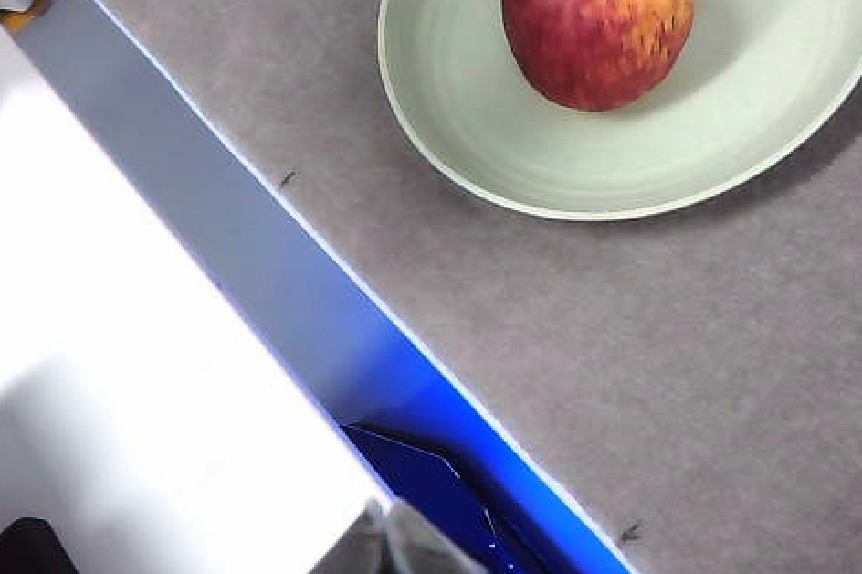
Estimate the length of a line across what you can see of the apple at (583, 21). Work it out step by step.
True span: about 6.7 cm
Endpoints: (504, 21), (691, 21)
Span in the image = 691 - 504 = 187 px
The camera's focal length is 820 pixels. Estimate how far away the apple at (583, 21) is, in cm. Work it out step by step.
Distance = focal length * true span / span in the image = 820 * 6.7 / 187 = 29.4 cm
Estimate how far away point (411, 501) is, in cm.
103.7
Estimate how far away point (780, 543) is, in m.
0.287
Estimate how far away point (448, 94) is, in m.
0.372
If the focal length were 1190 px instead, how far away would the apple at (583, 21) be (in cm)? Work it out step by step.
Distance = focal length * true span / span in the image = 1190 * 6.7 / 187 = 42.6 cm
